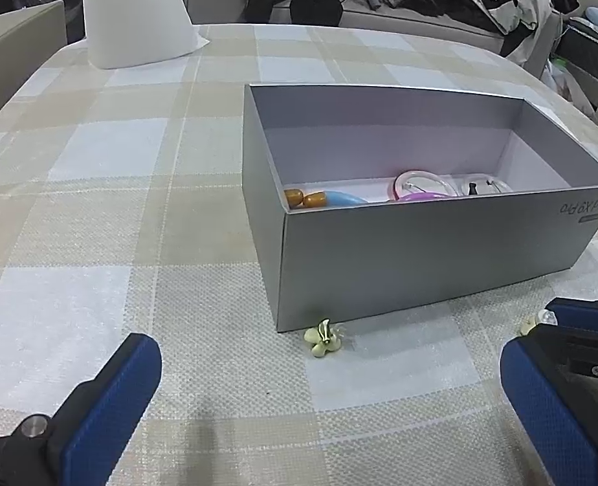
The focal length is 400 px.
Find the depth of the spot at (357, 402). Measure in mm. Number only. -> 139
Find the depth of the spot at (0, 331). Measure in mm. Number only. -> 139
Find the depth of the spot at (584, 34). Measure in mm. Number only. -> 1464
